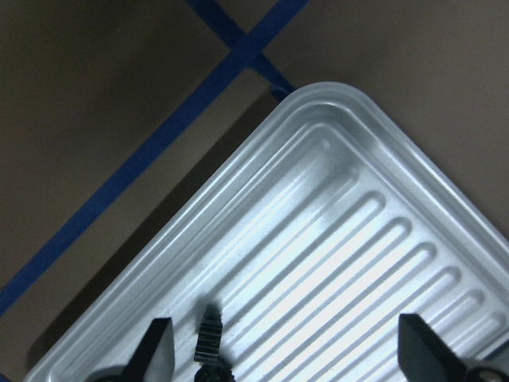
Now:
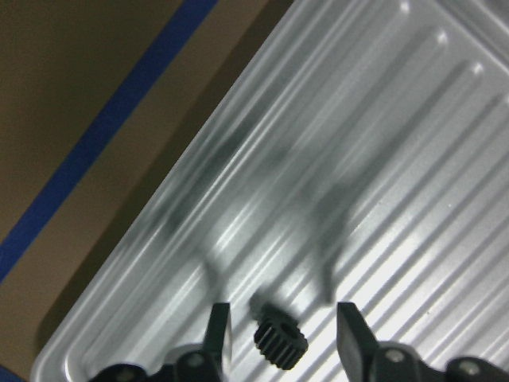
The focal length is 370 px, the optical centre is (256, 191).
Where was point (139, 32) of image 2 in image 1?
[123, 144]
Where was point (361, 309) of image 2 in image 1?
[281, 361]
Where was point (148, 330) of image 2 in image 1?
[115, 360]
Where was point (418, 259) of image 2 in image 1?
[327, 329]
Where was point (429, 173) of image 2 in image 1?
[339, 269]
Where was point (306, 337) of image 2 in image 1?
[236, 377]
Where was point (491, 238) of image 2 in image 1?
[384, 320]
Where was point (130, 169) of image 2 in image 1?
[109, 242]
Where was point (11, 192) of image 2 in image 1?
[16, 249]
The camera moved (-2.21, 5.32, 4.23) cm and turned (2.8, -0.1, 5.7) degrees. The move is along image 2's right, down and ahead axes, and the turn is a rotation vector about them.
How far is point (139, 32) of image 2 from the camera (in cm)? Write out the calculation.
In image 1: (123, 144)
Lens distortion: small
Without the rotation = (123, 144) rotated by (-2.8, 0.1, -5.7) degrees = (121, 176)
Parallax in y = 176 - 32 = 144 px
Pixels from centre = 176 - 191 = -15 px
Depth = (focal length * move down - pixels from centre * move ahead) / parallax = (370 * 5.32 - (-15) * 4.23) / 144 = (1968.4 - (-63.45)) / 144 = 2031.85 / 144 = 14.1 cm
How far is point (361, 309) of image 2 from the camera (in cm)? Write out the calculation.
In image 1: (281, 361)
Lens distortion: small
Without the rotation = (281, 361) rotated by (-2.8, 0.1, -5.7) degrees = (300, 380)
Parallax in y = 380 - 309 = 71 px
Pixels from centre = 380 - 191 = 189 px
Depth = (focal length * move down - pixels from centre * move ahead) / parallax = (370 * 5.32 - 189 * 4.23) / 71 = (1968.4 - 799.47) / 71 = 1168.93 / 71 = 16.5 cm
